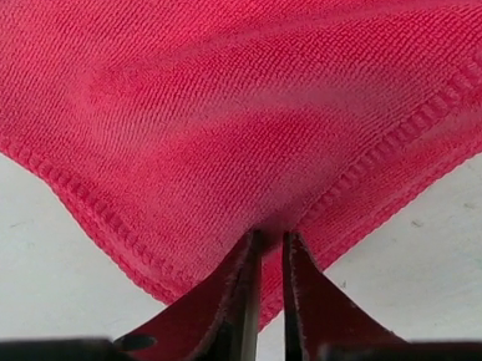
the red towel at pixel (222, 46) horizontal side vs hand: Left
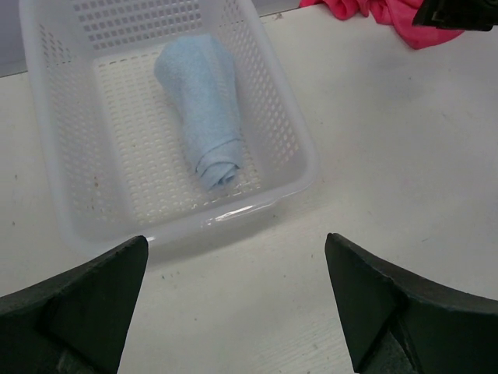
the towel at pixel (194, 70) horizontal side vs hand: Left
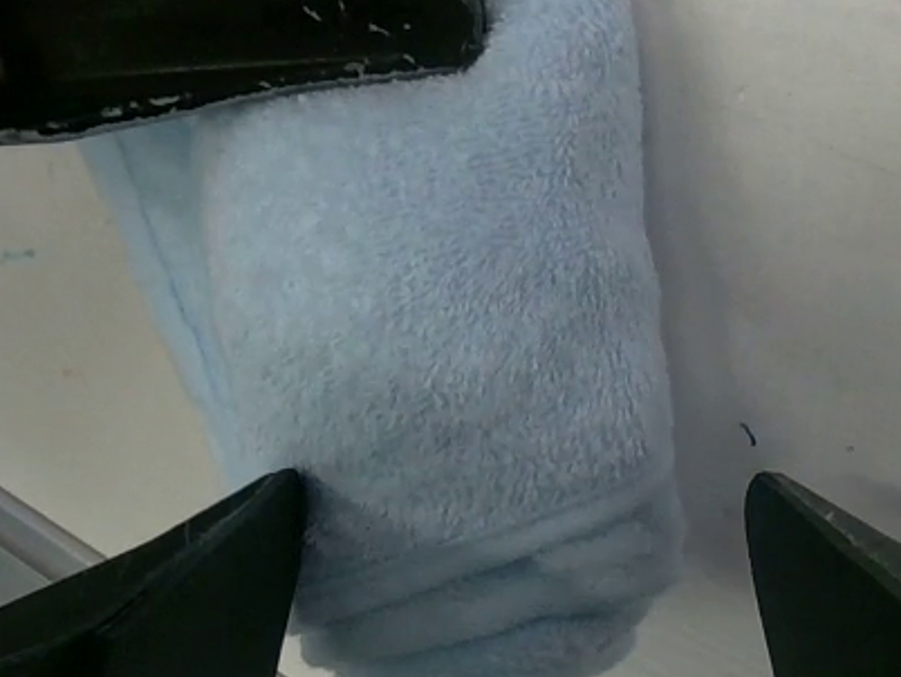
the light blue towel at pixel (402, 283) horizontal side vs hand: Left
